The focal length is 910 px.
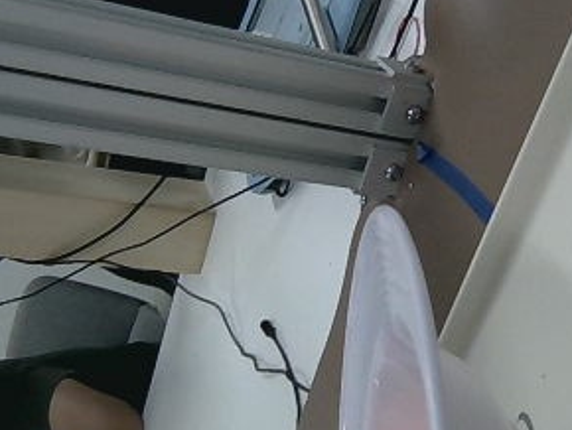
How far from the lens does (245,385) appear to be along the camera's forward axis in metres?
1.057

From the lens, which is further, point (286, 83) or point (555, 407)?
point (286, 83)

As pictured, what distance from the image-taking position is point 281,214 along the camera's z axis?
0.988 m

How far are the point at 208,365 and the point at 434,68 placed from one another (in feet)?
2.712

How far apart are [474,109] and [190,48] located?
0.134 meters

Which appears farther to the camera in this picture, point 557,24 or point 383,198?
point 383,198

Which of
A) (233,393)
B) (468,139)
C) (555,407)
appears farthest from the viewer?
(233,393)

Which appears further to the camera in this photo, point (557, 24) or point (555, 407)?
point (557, 24)

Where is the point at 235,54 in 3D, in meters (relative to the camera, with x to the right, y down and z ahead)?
(-0.023, -0.074, 0.425)

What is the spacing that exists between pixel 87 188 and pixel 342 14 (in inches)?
21.57

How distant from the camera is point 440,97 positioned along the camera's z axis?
17.70 inches

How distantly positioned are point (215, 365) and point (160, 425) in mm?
318

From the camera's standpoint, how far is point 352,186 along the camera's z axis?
1.555 feet

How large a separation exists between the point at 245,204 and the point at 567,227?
792mm

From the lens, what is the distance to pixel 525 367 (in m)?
0.354

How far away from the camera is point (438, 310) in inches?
16.86

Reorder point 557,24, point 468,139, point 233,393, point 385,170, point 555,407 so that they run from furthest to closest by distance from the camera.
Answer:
point 233,393 → point 385,170 → point 468,139 → point 557,24 → point 555,407

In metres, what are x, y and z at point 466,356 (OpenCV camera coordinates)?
(0.079, 0.062, 0.393)

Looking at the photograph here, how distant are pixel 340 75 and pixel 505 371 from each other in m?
0.164

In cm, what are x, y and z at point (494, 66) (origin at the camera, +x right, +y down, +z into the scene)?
(9.5, -6.8, 41.0)

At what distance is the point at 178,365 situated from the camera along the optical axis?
4.522 feet

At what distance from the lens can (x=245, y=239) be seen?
110.1 centimetres

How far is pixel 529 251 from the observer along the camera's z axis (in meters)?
0.362
